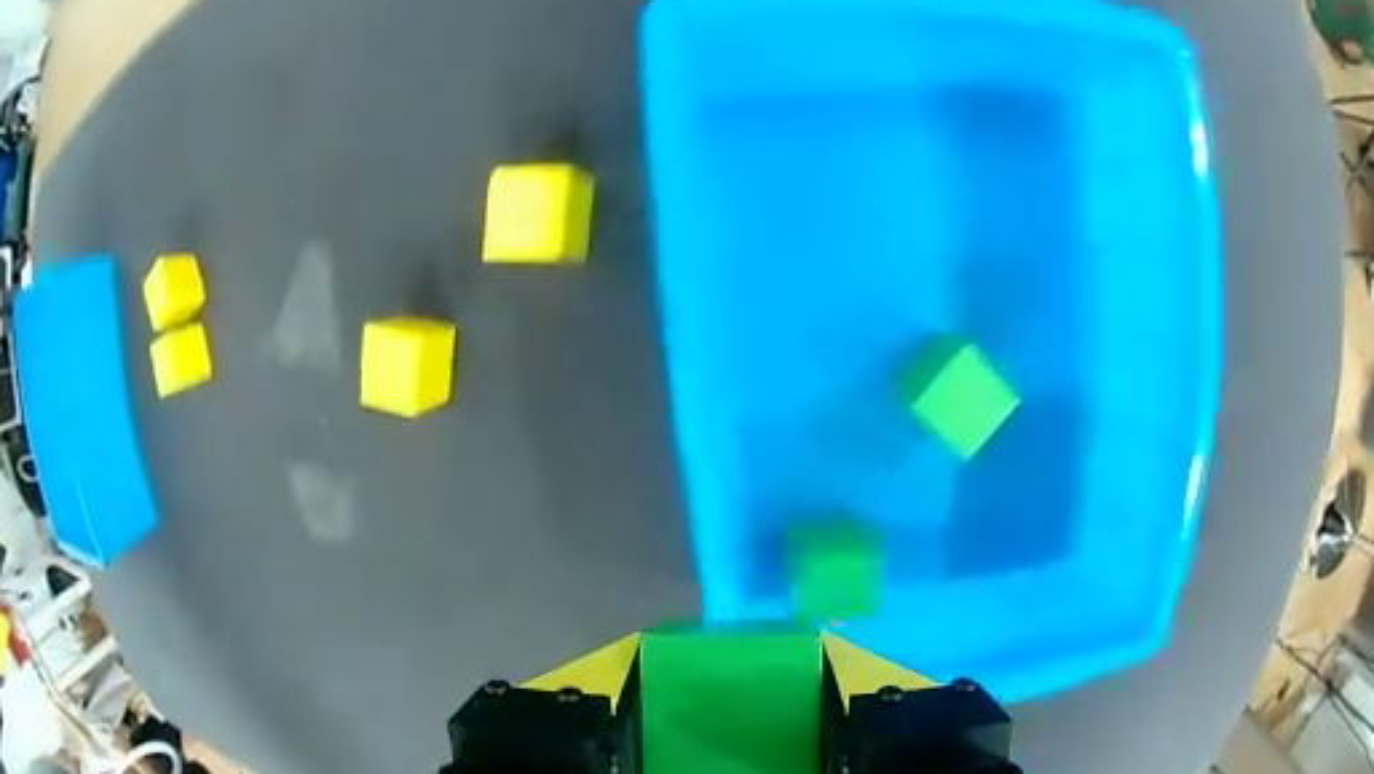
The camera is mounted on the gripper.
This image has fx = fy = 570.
- A lid slides in horizontally and hides the green cube near <836, 555> only after hiding the yellow cube near <539, 202>. From which side of the image does it enter: left or right?
- Left
- In this frame rotated by 180 degrees, is the yellow cube near <539, 202> to the left or right of the green cube near <836, 555>?
- Right
